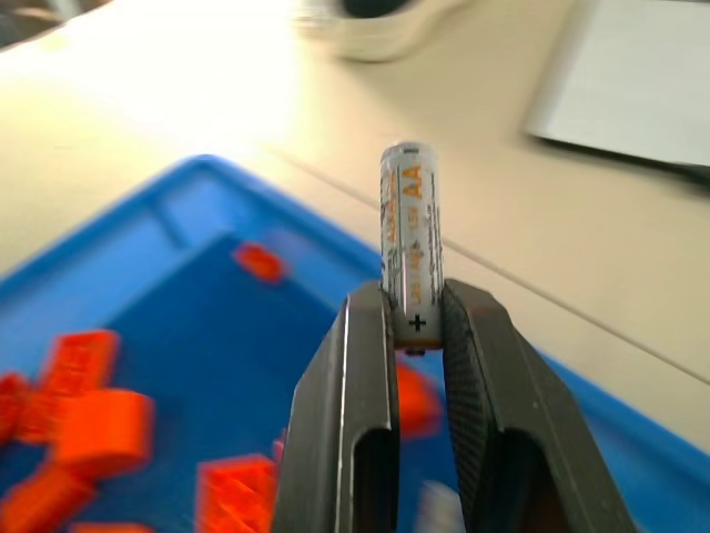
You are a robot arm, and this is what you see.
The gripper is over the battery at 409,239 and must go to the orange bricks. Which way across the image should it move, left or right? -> Left
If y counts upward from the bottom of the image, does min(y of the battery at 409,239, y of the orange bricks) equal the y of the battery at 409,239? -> No
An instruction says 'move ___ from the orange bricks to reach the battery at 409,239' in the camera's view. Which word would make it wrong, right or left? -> Left
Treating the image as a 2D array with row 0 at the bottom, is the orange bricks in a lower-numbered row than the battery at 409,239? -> Yes
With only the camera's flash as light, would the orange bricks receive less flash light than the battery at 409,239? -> Yes
